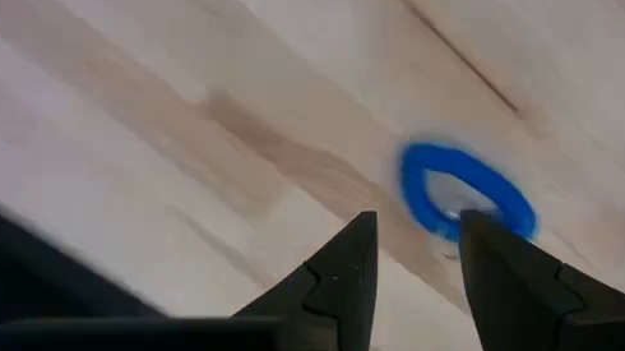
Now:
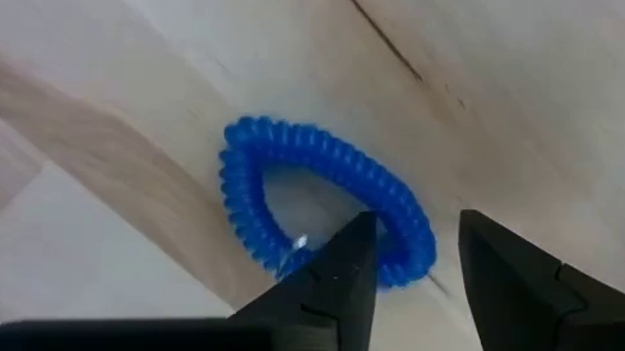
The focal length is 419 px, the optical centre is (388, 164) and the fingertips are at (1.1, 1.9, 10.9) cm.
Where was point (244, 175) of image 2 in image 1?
[417, 182]
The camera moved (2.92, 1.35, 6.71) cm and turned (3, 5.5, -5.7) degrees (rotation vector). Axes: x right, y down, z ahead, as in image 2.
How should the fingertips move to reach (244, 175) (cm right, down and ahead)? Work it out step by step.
Match in image 1: (417, 182)
Lens distortion: small
Corrected for the turn = (417, 182) rotated by (-3, -5.5, 5.7) degrees = (374, 205)
Disparity in x = 374 - 244 = 130 px
Pixels from centre = 374 - 388 = -14 px
Depth = (focal length * move right - pixels from centre * move ahead) / disparity = (419 * 2.92 - (-14) * 6.71) / 130 = (1223.48 - (-93.94)) / 130 = 1317.42 / 130 = 10.1 cm
Right of the camera = (x - centre x) * depth / focal length = (244 - 388) * 10.1 / 419 = -3.5 cm
Down from the camera = (y - centre y) * depth / focal length = (175 - 164) * 10.1 / 419 = 0.3 cm
From the fingertips = (right, down, depth) - fingertips = (-3.5, 0.3, 10.1) - (1.1, 1.9, 10.9) = (-4.6, -1.6, -0.8) cm
Between the fingers? maybe
